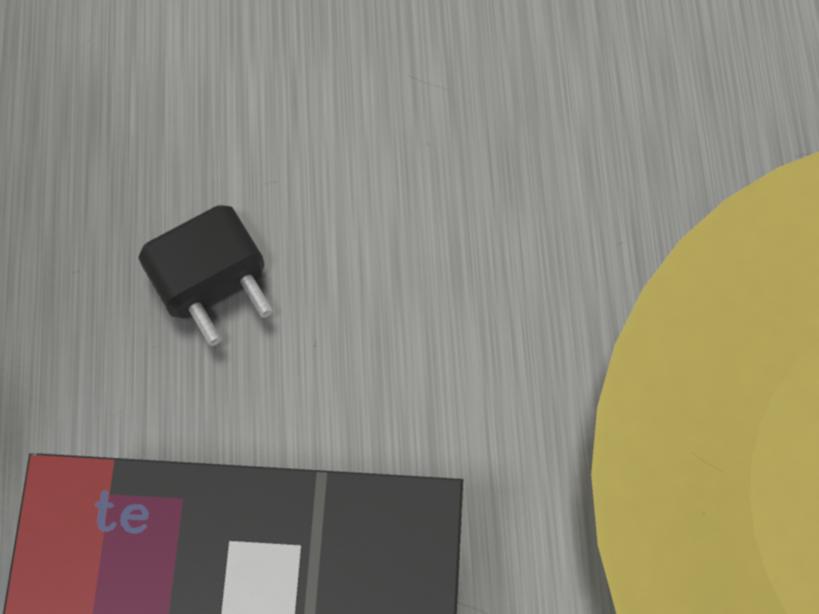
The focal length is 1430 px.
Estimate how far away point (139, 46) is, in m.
0.510
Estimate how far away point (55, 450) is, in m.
0.456
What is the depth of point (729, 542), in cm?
43.8
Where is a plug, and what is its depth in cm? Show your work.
Location: (205, 266)
Edges: (163, 303), (258, 250)
Apparent size = √((258 − 163)² + (303 − 250)²) = 109 px
Real size ≈ 3.5 cm
Depth = focal length × real size / apparent size = 1430 × 3.5 / 109 = 45.9 cm
